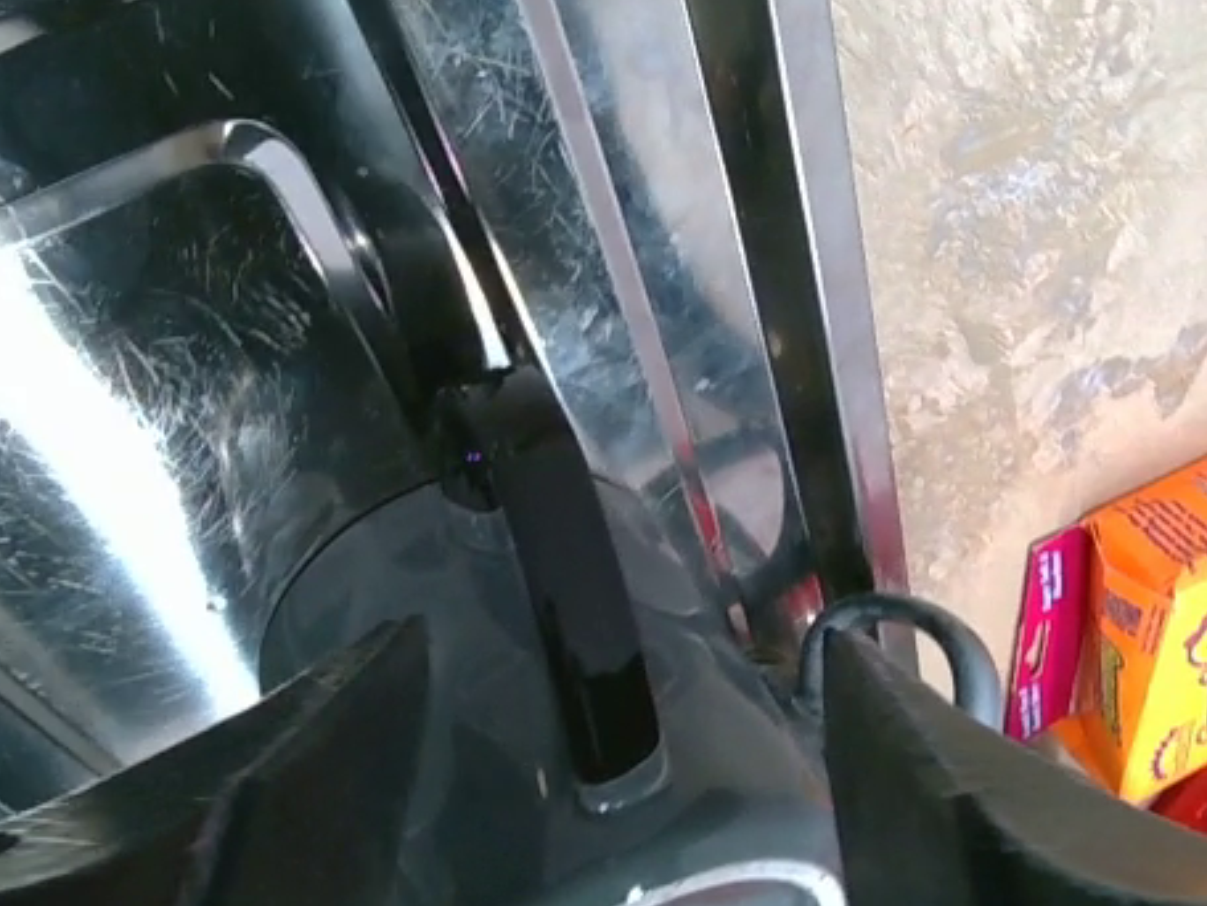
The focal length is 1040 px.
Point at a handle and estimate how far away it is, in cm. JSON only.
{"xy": [512, 446], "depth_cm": 15.2}
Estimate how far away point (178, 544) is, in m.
0.178
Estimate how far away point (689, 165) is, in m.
0.180
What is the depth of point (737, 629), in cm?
26.1
